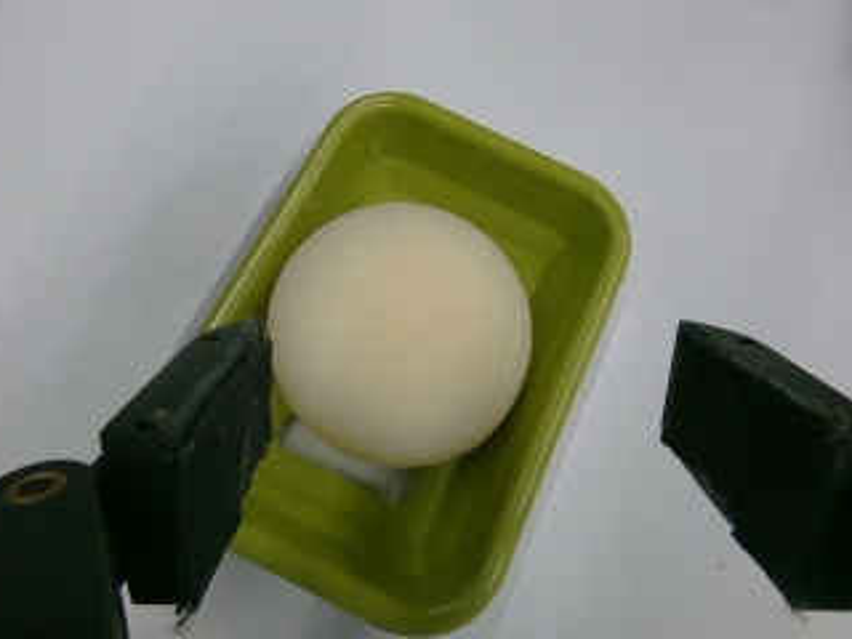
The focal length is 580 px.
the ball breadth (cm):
7
